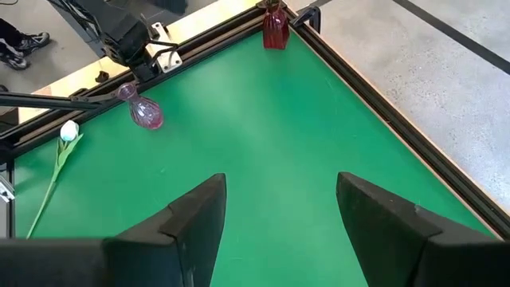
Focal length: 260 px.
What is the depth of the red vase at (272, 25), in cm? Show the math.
Actual size ≈ 5.5 cm
Endpoints: (263, 25), (288, 25)
Size in the image = 288 − 263 = 25 px
Distance = focal length × actual size ÷ size in the image = 260 × 5.5 ÷ 25 = 57.2 cm
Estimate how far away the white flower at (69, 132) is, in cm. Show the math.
Actual size ≈ 4.5 cm
Endpoints: (69, 120), (69, 140)
Size in the image = 140 − 120 = 20 px
Distance = focal length × actual size ÷ size in the image = 260 × 4.5 ÷ 20 = 58.5 cm
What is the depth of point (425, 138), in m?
0.437
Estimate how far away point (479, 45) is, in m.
1.496
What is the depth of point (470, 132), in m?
1.275
